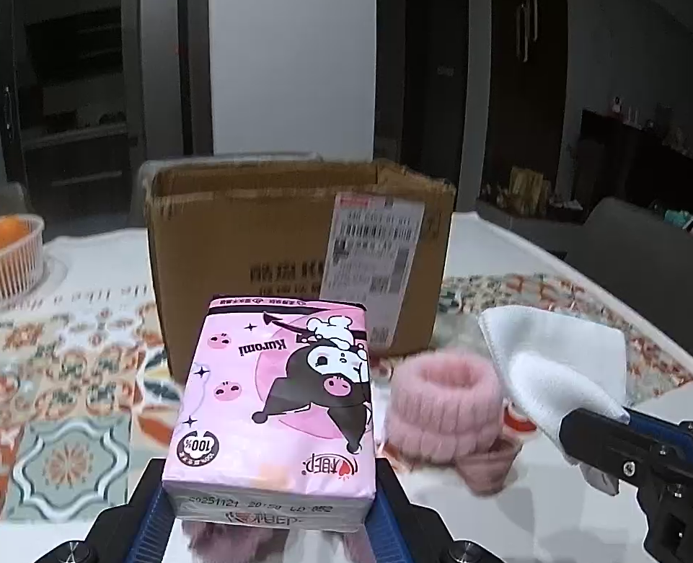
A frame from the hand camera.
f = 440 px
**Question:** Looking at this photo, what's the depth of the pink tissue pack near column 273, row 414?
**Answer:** 10.2 centimeters

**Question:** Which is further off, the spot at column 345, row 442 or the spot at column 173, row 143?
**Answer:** the spot at column 173, row 143

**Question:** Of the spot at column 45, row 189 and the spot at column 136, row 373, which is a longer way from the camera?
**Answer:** the spot at column 45, row 189

